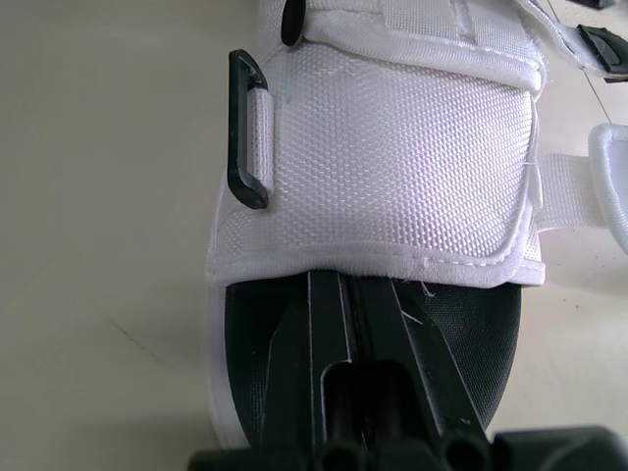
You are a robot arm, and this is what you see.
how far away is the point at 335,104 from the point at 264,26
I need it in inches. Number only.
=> 1.6
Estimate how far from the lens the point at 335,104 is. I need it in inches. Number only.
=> 3.4
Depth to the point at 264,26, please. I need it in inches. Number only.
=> 4.2
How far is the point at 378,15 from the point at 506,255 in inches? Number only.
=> 2.7
